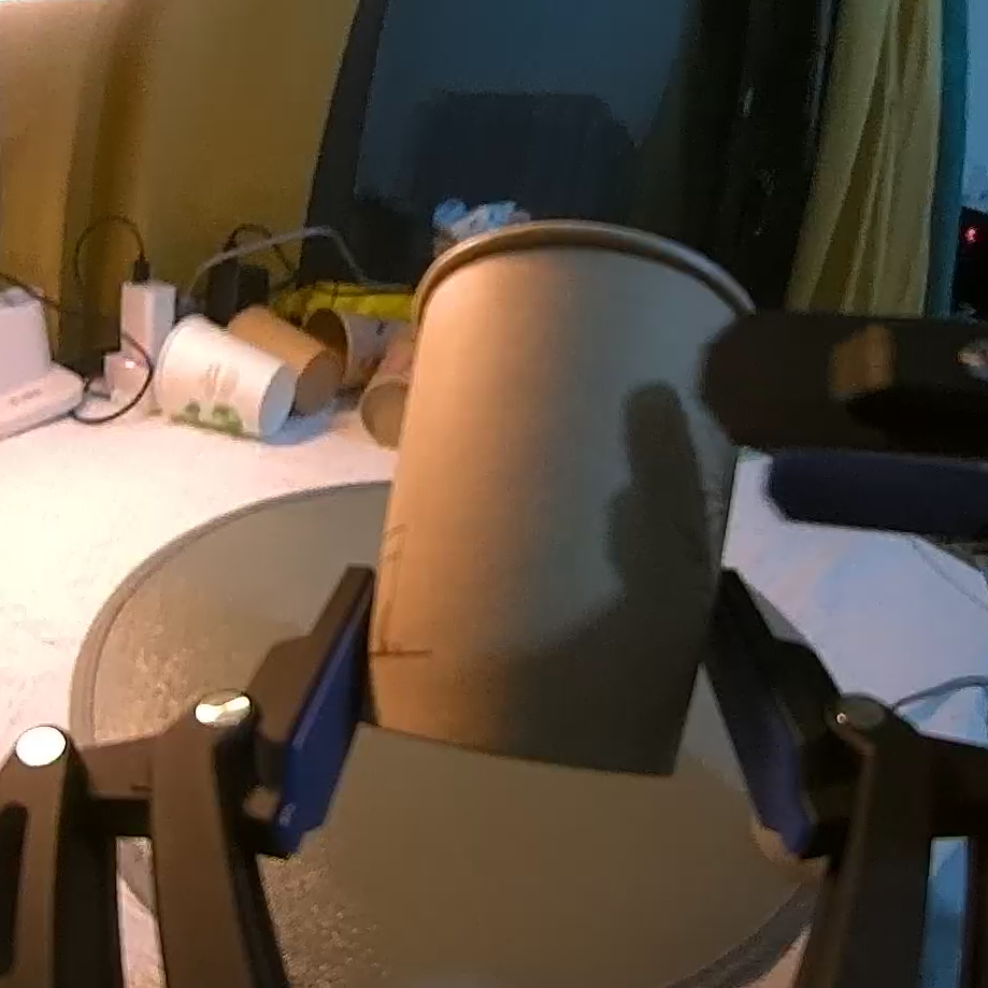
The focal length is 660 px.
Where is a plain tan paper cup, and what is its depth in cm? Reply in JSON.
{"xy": [555, 521], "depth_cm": 8.9}
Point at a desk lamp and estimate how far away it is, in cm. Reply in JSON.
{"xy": [5, 386], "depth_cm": 35.2}
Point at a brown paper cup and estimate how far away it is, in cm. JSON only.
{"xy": [257, 327], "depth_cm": 45.7}
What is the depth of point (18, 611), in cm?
20.3
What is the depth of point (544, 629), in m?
0.084
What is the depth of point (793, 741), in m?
0.070
